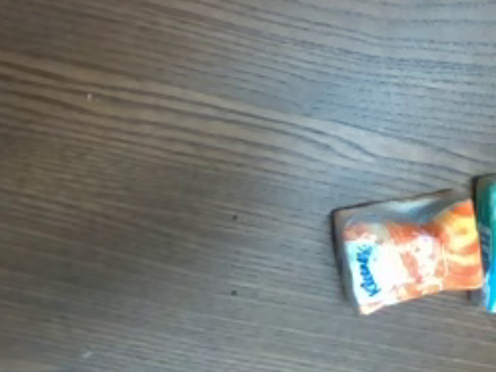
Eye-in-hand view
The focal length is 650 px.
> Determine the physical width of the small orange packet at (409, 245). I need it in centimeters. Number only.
7.5
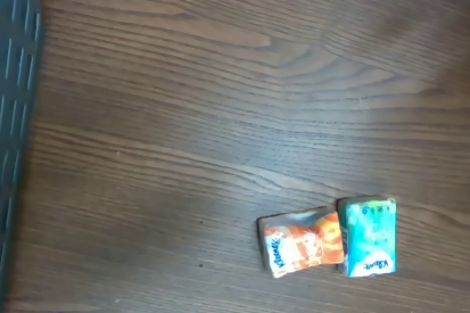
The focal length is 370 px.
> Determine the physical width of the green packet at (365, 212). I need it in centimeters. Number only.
5.1
